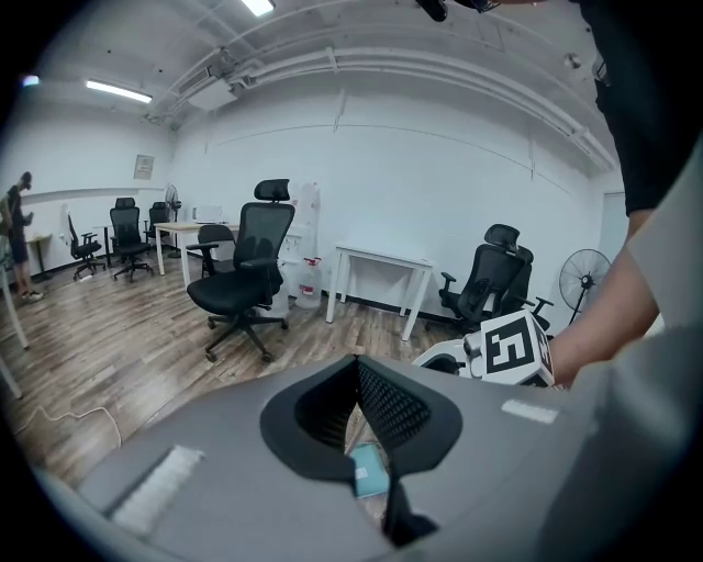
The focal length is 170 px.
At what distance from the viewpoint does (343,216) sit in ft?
5.828

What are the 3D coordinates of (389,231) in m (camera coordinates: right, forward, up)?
(0.409, 1.710, 0.512)

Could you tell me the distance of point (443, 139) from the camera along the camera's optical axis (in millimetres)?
1313

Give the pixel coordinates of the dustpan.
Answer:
[370,470]

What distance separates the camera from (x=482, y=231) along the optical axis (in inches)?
57.89

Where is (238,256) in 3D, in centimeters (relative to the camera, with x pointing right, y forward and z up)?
(-87.9, 115.6, 17.8)

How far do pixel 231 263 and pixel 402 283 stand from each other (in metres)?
1.839

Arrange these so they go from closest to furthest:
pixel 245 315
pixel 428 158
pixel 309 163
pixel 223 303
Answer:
pixel 223 303 < pixel 245 315 < pixel 428 158 < pixel 309 163

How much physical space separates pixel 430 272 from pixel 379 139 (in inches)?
58.96

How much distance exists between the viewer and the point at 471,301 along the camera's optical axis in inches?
46.48

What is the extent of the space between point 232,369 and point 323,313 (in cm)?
100.0

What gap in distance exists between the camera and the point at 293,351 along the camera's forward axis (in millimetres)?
1119

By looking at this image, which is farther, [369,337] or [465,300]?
[369,337]

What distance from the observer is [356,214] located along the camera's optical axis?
174.0 cm

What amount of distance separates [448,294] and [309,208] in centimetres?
168.1

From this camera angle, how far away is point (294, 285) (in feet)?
6.039

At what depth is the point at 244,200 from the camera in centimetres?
198.5

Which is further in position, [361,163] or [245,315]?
[361,163]
